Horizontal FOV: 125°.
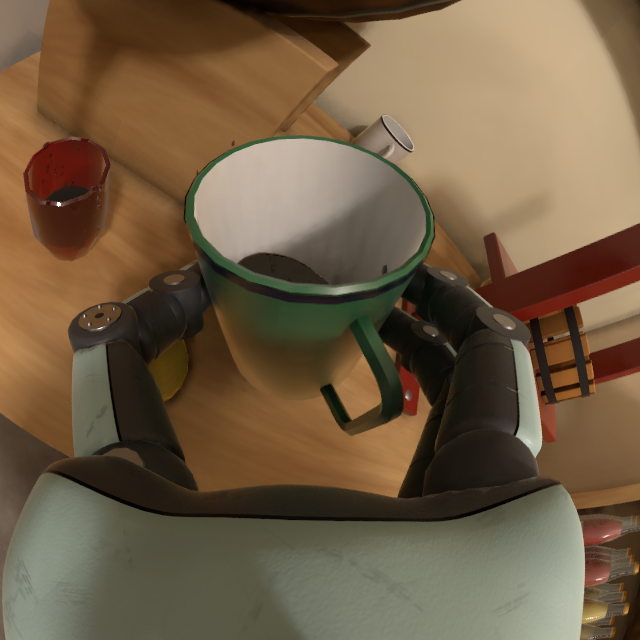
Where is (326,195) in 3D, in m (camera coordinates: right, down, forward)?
(0.003, -0.066, 0.145)

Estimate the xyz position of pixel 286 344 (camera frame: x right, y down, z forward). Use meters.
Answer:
(-0.012, 0.009, 0.104)

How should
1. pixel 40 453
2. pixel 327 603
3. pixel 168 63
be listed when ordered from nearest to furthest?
1. pixel 327 603
2. pixel 168 63
3. pixel 40 453

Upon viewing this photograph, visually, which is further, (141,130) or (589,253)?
(589,253)

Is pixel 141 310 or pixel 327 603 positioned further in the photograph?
pixel 141 310

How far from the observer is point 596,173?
0.366 m

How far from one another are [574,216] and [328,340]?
73.9 centimetres

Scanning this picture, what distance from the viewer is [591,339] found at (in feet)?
2.385

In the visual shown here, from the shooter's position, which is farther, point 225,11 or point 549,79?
point 549,79

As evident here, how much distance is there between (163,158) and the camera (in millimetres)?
186

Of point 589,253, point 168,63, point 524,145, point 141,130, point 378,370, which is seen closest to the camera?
point 378,370

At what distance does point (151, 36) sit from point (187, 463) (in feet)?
0.951

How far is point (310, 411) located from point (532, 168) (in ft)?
2.030

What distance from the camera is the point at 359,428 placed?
0.119 m

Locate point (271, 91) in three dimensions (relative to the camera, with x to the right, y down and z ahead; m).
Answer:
(-0.028, -0.134, 0.134)

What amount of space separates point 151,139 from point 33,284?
0.458 ft

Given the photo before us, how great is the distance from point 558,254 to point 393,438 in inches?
26.35

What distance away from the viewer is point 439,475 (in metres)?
0.046

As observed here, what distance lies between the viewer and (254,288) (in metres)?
0.076

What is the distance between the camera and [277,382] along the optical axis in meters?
0.149

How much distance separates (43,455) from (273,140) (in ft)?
2.977

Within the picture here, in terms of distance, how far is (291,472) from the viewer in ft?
0.739

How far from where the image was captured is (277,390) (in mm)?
163
